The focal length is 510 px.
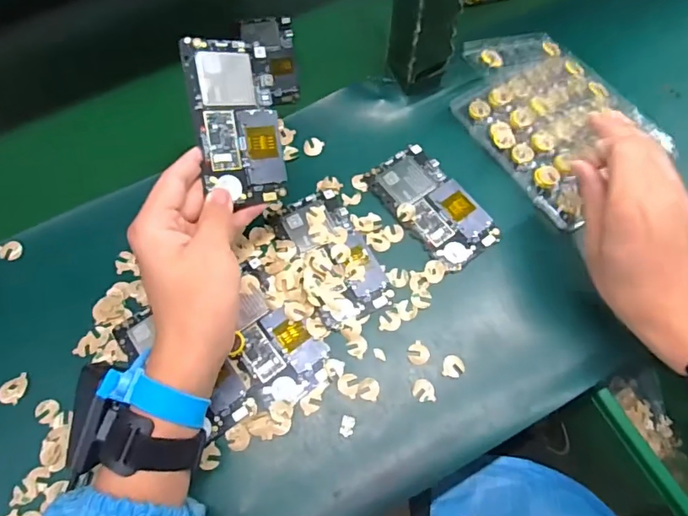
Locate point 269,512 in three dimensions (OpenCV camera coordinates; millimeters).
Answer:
(-55, 189, 375)

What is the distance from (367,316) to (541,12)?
43.1 cm

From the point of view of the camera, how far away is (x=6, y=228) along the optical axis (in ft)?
1.75

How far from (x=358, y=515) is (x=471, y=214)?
0.885 ft

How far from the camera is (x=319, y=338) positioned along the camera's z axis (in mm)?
421

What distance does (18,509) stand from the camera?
37.5 centimetres

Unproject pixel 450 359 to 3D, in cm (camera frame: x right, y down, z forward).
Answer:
(8.8, 8.4, 41.9)

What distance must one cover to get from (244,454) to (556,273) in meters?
0.31

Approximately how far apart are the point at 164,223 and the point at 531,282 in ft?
1.03

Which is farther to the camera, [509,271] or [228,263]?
[509,271]

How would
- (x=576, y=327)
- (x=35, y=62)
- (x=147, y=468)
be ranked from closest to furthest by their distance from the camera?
(x=147, y=468)
(x=576, y=327)
(x=35, y=62)

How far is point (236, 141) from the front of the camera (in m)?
0.39

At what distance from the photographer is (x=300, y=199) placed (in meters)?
0.47

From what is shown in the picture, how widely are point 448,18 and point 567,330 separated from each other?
11.35 inches

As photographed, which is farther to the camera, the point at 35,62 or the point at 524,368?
the point at 35,62

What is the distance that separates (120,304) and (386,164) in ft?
0.89

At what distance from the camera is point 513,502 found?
52.1 cm

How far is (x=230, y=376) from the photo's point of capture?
40.8 centimetres

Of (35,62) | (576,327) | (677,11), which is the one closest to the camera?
(576,327)

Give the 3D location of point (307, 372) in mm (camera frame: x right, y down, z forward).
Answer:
(-30, 93, 411)

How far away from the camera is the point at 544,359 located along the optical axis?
16.69 inches

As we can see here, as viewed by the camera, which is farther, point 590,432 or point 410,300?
point 590,432

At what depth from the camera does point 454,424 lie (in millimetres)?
399
